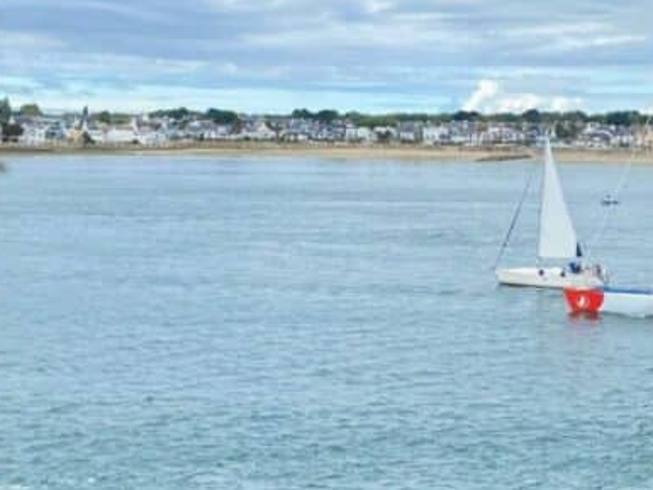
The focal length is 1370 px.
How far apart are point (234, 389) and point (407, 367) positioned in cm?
733

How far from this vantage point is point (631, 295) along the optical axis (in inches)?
2504

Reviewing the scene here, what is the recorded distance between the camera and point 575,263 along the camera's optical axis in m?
70.3

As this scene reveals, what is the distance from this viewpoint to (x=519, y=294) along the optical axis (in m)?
70.9

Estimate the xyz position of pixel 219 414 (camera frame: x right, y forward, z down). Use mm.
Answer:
(-3226, 41921, 5188)

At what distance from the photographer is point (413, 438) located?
3882 centimetres

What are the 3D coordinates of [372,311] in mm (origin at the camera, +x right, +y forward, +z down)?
(2184, 64099, 3120)

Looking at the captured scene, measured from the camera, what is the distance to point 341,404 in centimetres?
4309

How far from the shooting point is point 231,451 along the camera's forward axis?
37.4 metres

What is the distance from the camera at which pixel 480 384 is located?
47.0 metres

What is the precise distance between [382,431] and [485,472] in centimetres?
495

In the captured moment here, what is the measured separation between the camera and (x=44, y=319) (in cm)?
6101

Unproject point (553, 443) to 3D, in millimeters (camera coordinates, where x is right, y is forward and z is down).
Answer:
(6596, 39062, 5761)

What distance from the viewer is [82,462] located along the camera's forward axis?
36015 mm

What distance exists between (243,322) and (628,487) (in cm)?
2807
